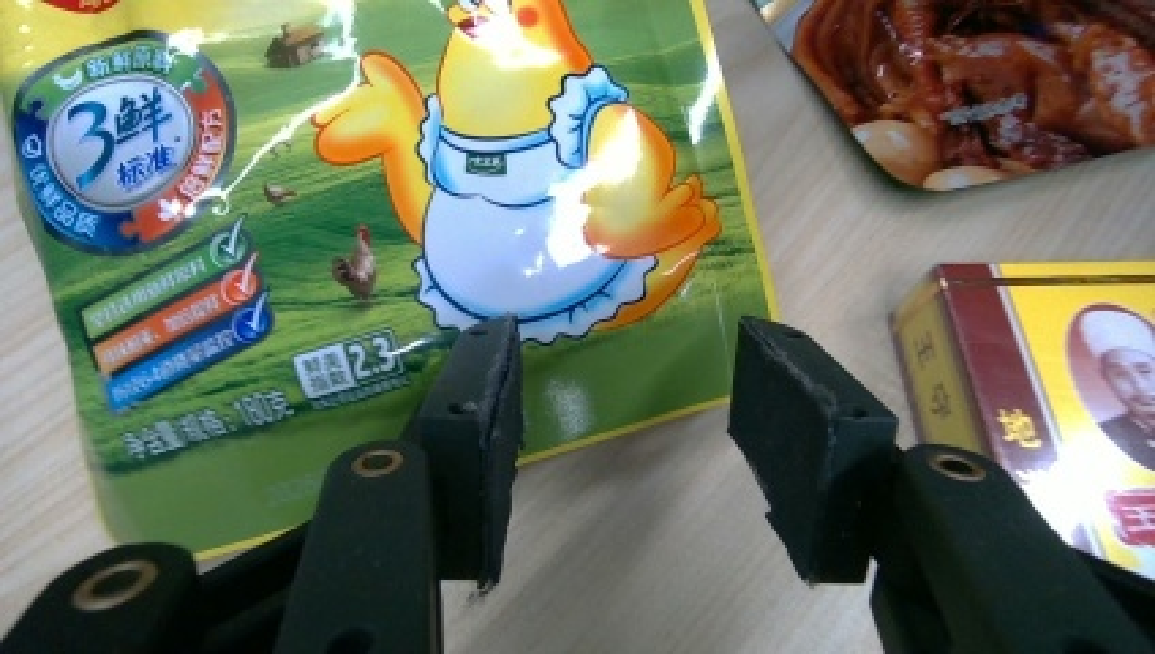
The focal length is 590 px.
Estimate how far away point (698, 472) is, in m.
0.127
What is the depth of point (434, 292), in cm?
12.3
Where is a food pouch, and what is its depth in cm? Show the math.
Position in the image: (333, 178)
Edges: (54, 290), (732, 129)
Size in pixels = √((732 - 54)² + (290 - 129)²) = 697 px
Actual size ≈ 14.6 cm
Distance = focal length · actual size / size in pixels = 590 · 14.6 / 697 = 12.4 cm
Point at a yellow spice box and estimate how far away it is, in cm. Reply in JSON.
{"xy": [1025, 336], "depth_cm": 11.2}
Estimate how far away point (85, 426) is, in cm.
12.0
